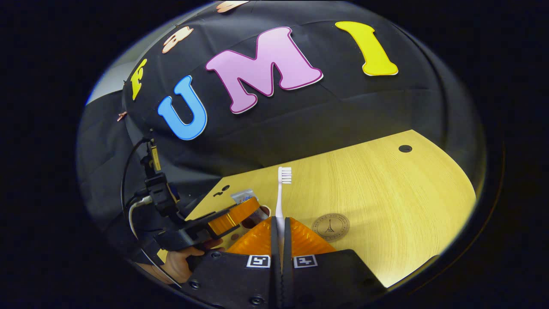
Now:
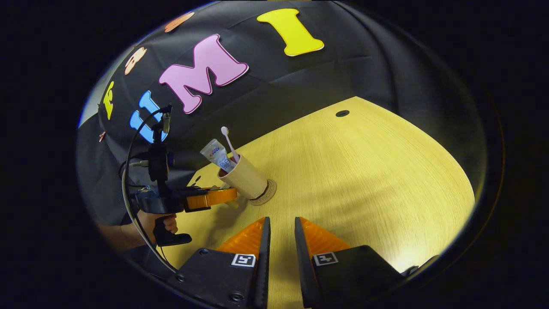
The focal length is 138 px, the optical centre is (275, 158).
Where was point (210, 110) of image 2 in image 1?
[265, 116]
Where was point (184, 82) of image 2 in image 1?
[239, 74]
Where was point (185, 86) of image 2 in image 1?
[240, 80]
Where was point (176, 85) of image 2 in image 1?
[227, 76]
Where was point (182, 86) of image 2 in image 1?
[236, 79]
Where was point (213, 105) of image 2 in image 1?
[270, 110]
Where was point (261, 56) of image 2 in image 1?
[338, 67]
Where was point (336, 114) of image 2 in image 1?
[399, 148]
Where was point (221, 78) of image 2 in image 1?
[288, 80]
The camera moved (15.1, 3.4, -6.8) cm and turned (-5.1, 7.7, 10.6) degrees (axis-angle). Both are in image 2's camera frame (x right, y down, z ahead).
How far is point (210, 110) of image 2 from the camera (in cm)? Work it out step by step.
In image 1: (265, 116)
Lens distortion: too large to triangulate
Estimated depth ≈ 54.4 cm
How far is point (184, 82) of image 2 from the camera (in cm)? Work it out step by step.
In image 1: (239, 74)
Lens distortion: too large to triangulate
Estimated depth ≈ 40.9 cm
